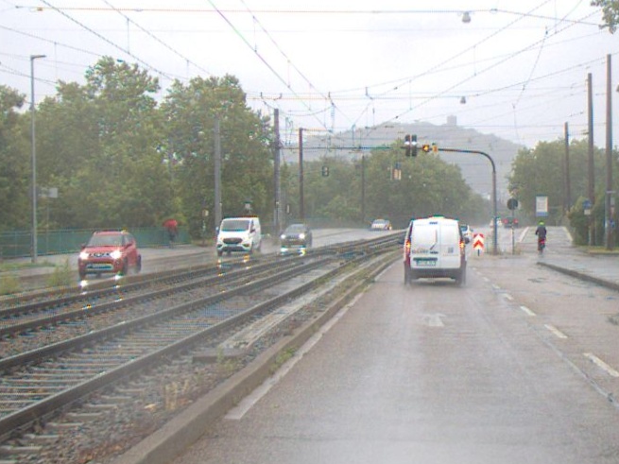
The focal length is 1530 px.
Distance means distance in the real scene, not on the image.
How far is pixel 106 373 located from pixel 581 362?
550cm

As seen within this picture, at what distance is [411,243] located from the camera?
42.0m

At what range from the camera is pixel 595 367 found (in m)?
17.2

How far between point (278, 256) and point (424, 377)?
5496 centimetres

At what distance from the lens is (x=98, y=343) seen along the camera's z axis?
21410mm

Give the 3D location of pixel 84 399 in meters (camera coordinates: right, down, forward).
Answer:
(-1.97, 1.40, 13.75)

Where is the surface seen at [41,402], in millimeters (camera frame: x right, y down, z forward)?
(-2446, 1486, 14323)

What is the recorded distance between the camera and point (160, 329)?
2492cm

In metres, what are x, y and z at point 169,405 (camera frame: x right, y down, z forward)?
(-1.15, 1.38, 12.85)

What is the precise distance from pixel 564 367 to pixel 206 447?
7.38 metres

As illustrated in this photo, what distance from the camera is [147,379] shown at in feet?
53.6

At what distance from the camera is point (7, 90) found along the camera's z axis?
75698 mm

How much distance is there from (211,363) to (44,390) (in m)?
1.97

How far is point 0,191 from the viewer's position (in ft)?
231

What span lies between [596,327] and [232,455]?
14527mm

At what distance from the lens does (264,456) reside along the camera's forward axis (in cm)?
1033

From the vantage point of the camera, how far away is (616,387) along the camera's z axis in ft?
48.5

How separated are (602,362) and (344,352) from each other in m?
3.31
